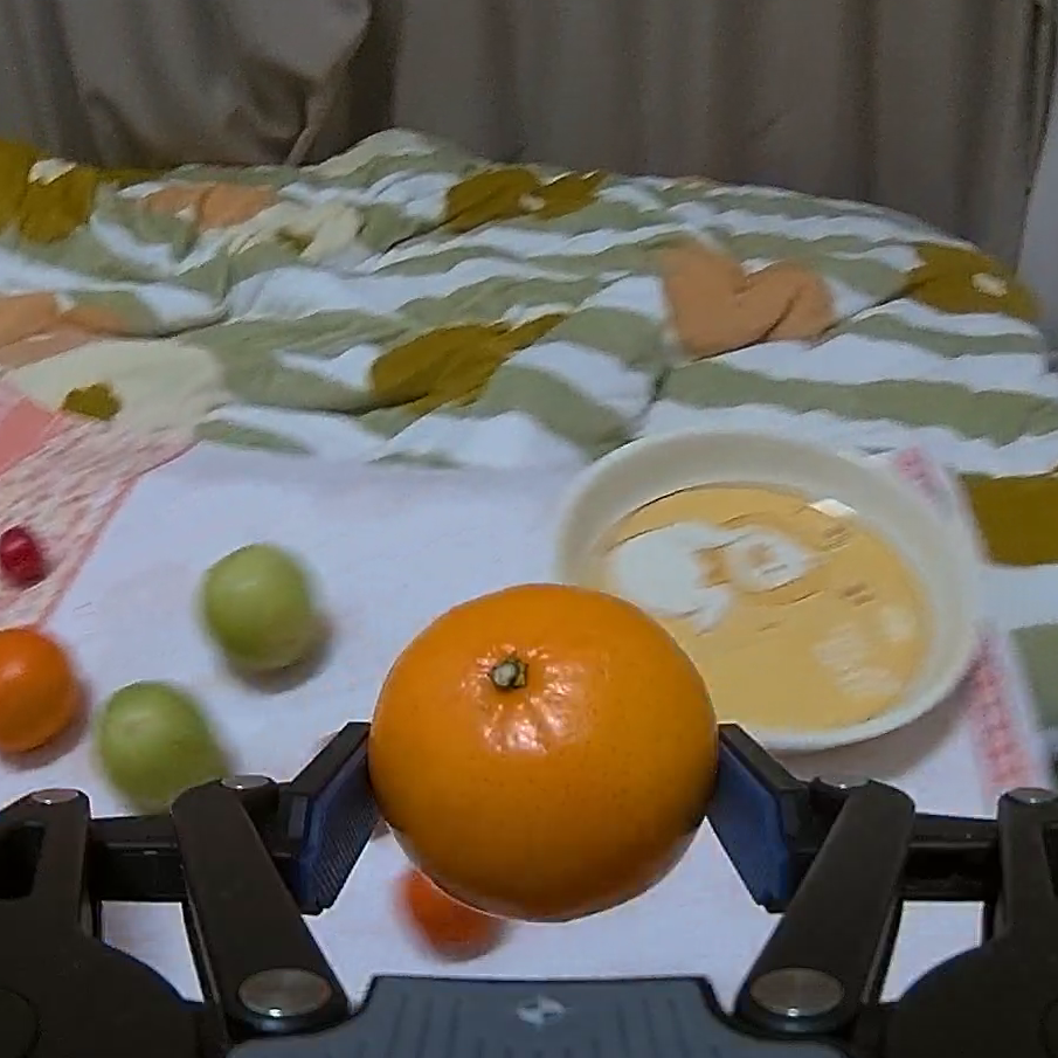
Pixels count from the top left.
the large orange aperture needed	5 centimeters
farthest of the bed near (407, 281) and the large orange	the bed
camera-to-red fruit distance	41 centimeters
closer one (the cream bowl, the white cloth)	the cream bowl
